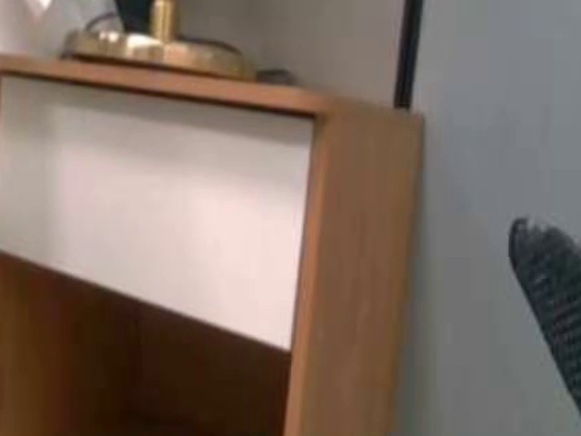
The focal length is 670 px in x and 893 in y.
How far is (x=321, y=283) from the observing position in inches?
22.87

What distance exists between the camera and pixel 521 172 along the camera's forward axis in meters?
0.810

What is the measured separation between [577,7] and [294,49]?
1.090 ft

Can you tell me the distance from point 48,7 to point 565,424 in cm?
70.4

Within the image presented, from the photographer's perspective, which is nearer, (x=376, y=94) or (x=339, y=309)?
(x=339, y=309)

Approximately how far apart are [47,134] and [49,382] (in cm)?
31.2

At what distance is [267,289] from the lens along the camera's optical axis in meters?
0.589

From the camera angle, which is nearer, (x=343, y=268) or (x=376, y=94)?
(x=343, y=268)

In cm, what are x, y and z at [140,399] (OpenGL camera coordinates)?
(-25.3, -22.8, -107.2)

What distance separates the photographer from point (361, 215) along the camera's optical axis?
656 mm

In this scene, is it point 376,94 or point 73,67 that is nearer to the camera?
point 73,67

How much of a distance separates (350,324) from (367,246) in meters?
0.061

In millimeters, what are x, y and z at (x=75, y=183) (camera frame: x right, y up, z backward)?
(-229, 27, -676)

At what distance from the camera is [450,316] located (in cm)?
85.2

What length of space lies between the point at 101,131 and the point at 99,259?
0.327 ft

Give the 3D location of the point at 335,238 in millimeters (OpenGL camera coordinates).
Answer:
(35, -14, -597)

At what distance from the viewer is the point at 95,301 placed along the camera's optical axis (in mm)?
935

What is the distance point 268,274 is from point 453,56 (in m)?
0.370

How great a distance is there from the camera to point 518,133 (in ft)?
2.658

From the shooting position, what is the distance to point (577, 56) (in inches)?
30.72

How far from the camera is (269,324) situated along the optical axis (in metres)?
0.590
